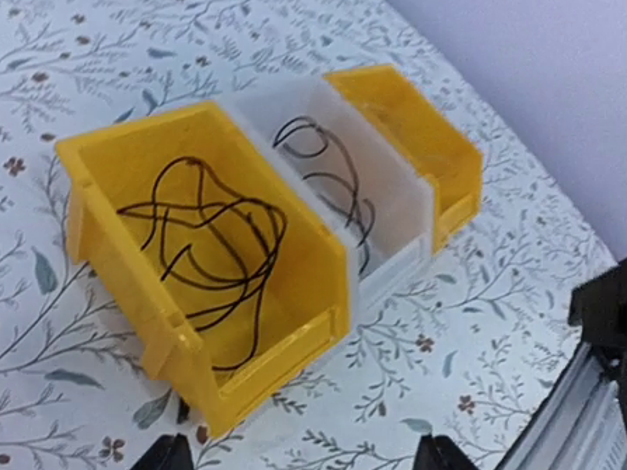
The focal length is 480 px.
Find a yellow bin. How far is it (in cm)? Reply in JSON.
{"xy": [171, 310], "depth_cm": 21.4}
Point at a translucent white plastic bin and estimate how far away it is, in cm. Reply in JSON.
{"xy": [378, 180], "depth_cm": 38.5}
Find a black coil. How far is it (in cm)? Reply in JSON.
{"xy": [246, 282], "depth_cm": 32.1}
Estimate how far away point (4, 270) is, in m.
0.260
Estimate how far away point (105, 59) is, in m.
0.414
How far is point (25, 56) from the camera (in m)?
0.370
